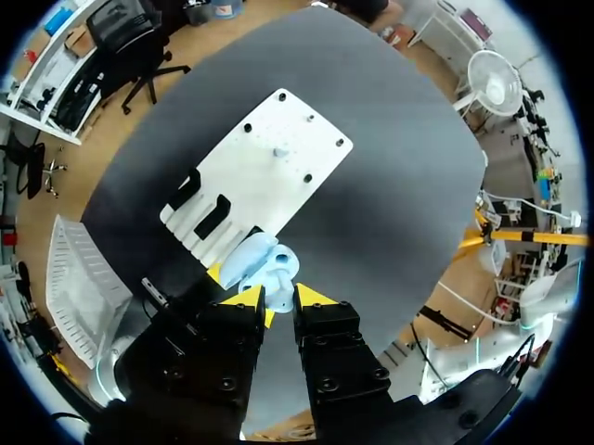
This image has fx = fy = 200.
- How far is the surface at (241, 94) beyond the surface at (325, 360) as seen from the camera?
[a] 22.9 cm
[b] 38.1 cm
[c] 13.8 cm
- [a]
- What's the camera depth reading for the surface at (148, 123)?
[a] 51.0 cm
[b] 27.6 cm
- [b]
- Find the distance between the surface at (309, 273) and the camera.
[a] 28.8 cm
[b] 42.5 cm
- [a]
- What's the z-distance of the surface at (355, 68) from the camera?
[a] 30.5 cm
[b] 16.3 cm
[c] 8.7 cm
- [a]
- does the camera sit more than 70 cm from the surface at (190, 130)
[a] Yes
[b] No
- [b]
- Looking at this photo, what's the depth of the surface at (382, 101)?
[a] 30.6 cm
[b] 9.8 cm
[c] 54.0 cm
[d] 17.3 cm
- [a]
